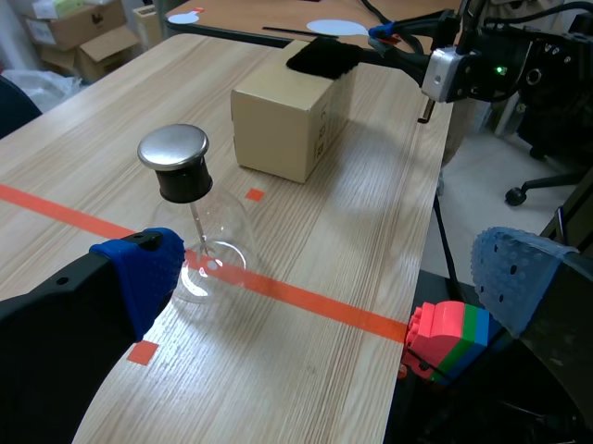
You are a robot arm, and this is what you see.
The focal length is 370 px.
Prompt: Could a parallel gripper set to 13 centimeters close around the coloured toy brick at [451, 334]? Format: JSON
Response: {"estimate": true}

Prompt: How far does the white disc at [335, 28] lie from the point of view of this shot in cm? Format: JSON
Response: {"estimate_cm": 81.3}

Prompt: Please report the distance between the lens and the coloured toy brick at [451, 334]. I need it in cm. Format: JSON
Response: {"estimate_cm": 27.4}

